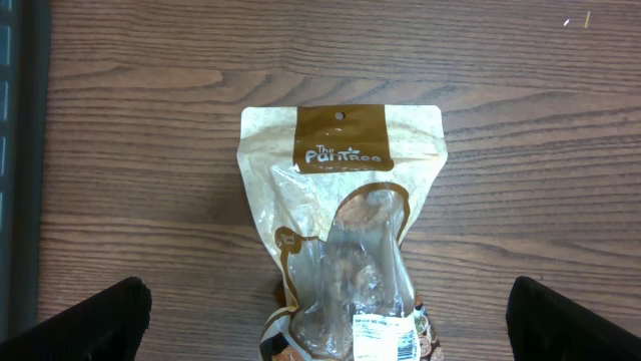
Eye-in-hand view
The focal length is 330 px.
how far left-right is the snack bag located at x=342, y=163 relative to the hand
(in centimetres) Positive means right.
+1.5

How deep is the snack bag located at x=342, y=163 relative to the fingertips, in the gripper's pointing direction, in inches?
5.4

